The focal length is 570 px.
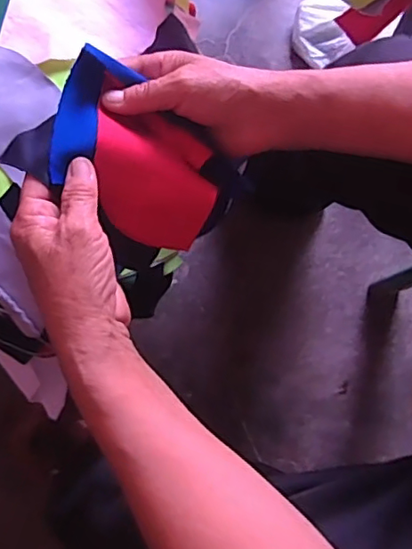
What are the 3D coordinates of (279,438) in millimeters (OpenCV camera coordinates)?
(84, 197, 772)

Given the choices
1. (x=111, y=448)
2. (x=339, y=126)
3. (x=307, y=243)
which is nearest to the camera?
(x=111, y=448)

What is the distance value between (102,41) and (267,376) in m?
0.488

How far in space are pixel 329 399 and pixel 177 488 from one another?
1.697 ft

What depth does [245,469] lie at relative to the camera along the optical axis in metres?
0.336

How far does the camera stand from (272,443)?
2.522 ft

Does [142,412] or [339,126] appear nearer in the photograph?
[142,412]

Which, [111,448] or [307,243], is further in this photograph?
[307,243]

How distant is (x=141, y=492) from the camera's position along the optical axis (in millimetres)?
302

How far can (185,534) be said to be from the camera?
294mm

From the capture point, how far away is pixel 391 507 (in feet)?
1.292

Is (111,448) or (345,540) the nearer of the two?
(111,448)

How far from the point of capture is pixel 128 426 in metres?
0.305

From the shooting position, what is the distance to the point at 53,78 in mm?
449

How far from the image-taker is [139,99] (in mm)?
351

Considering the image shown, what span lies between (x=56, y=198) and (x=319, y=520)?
24.5cm

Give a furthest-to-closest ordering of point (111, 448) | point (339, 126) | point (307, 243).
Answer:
point (307, 243) > point (339, 126) > point (111, 448)

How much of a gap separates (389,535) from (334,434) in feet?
1.315

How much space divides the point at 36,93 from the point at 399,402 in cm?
59.7

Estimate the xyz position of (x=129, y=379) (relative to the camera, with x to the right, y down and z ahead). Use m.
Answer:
(-0.043, 0.055, 0.316)

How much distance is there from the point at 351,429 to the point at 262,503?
0.490 meters

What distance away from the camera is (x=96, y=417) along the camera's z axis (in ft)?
1.009

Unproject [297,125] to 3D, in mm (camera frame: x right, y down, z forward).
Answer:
(56, -95, 360)
